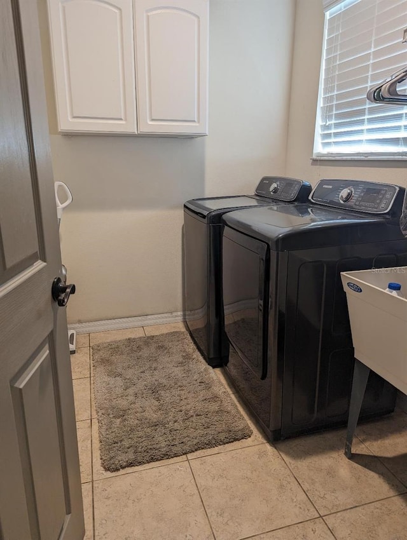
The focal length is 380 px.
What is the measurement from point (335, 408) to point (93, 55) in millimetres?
2239

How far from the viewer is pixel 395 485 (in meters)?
1.48

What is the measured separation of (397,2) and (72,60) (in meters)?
1.67

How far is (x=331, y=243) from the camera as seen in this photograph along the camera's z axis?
153 cm

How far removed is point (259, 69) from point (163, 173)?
1019 millimetres

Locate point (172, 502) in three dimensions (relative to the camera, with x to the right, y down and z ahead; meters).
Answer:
(-0.12, 0.88, 1.43)

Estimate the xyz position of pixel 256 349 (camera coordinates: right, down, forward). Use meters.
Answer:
(0.24, 0.36, 1.74)

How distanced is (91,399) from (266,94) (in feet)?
7.79

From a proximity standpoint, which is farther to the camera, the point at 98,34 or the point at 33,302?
the point at 98,34

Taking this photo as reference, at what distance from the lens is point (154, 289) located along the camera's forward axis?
2.93 metres

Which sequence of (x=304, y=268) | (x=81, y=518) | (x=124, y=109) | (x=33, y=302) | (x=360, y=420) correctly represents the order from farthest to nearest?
(x=124, y=109)
(x=360, y=420)
(x=304, y=268)
(x=81, y=518)
(x=33, y=302)

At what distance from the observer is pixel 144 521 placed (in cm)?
136

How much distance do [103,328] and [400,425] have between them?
80.0 inches

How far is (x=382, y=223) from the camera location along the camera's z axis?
1.58 meters

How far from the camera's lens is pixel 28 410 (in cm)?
86

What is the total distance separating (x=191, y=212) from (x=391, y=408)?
5.19ft

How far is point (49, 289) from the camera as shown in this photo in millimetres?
967

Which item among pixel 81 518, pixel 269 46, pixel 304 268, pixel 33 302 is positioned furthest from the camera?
pixel 269 46

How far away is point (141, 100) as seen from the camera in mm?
2248

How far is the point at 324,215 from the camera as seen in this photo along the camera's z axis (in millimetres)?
1720

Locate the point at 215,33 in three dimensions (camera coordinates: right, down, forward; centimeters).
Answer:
(8, -161, 257)

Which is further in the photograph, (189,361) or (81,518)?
(189,361)

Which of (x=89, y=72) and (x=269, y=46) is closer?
(x=89, y=72)
